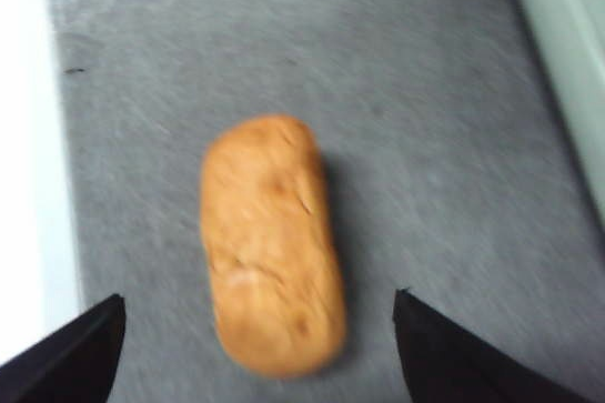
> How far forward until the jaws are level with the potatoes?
46 mm
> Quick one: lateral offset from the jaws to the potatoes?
right by 4 mm
